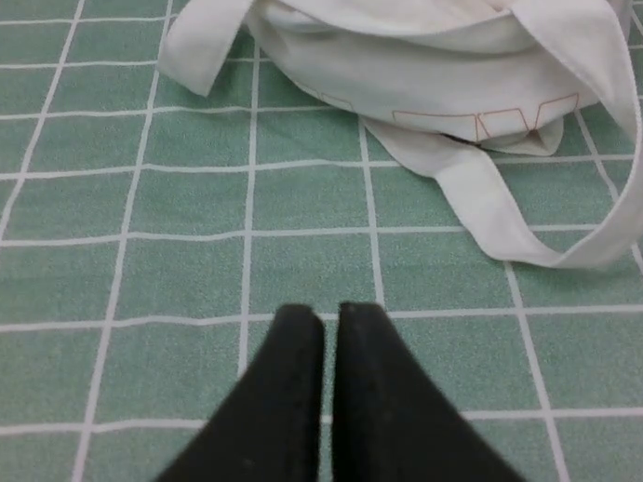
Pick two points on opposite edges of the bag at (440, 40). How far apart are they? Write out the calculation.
Physical size ~ 17.4 cm
Endpoints: (161, 40), (627, 40)
Size in pixels = 627 - 161 = 466 px
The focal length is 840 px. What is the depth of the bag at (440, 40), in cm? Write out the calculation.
Depth = focal length * physical size / size in pixels = 840 * 17.4 / 466 = 31.4 cm
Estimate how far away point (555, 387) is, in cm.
27.0
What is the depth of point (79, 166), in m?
0.35
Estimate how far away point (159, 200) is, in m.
0.33
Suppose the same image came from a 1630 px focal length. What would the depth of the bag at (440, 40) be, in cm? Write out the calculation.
Depth = focal length * physical size / size in pixels = 1630 * 17.4 / 466 = 60.9 cm
